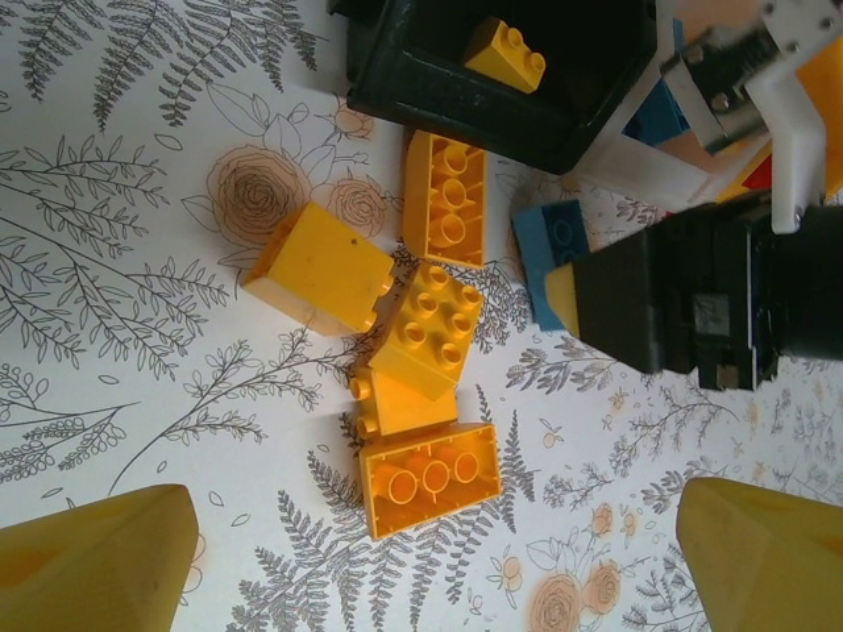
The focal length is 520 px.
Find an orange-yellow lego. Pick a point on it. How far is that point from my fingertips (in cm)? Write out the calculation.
Where the fingertips would meet: at (435, 504), depth: about 9.4 cm
Orange-yellow lego: at (445, 170), depth: about 22.6 cm
Ahead = object depth - fingertip depth = 22.6 - 9.4 = 13.2 cm
Right of the fingertips: about 0.7 cm
Down from the fingertips: about -9.9 cm
Straight-line distance = sqrt(ahead^2 + right^2 + down^2) = sqrt(13.2^2 + 0.7^2 + (-9.9)^2) = 16.5 cm
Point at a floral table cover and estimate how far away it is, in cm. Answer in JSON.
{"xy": [167, 125], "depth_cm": 18.1}
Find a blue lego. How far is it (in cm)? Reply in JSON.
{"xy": [551, 236], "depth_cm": 25.8}
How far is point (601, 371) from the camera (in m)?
0.31
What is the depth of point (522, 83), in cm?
24.3
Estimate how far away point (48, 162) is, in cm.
16.0
